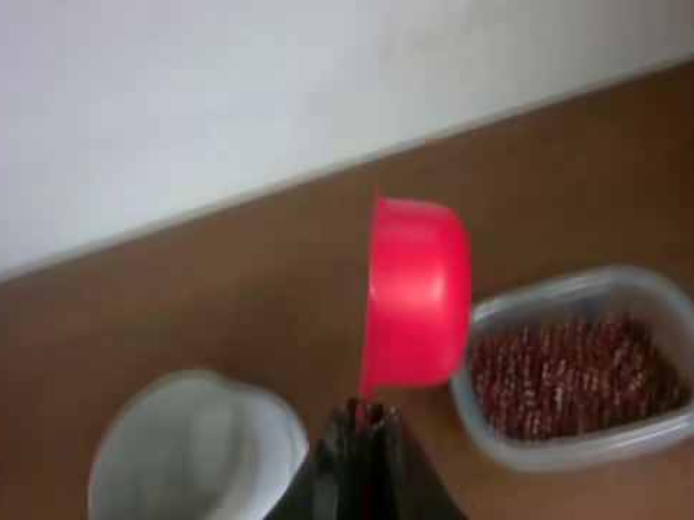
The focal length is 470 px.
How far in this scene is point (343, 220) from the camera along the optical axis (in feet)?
1.836

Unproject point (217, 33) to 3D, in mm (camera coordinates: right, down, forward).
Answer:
(-131, -231, 485)

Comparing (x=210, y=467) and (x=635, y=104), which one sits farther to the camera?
(x=635, y=104)

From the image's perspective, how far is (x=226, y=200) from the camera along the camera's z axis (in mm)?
639

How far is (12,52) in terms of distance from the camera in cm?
48.2

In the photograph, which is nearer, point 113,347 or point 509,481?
point 509,481

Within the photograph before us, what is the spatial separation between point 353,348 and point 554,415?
0.195m

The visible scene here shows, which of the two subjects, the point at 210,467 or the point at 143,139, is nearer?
the point at 210,467

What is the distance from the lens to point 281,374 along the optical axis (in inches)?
17.68

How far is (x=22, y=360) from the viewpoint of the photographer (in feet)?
1.894

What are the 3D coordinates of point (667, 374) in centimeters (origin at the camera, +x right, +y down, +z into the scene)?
(21.6, 7.8, 30.2)

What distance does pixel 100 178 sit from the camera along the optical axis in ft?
1.958

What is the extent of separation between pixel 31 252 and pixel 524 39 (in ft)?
2.287

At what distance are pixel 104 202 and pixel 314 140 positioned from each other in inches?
11.25

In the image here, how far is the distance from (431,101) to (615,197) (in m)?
0.235

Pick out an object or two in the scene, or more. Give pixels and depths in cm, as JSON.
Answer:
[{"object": "dark red-brown beans", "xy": [568, 370], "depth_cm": 31.6}, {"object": "pale wall", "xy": [206, 116], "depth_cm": 55.0}, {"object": "red scoop", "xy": [415, 296], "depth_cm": 9.4}]

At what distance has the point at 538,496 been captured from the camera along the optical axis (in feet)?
1.039

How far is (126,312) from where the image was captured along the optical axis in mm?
574
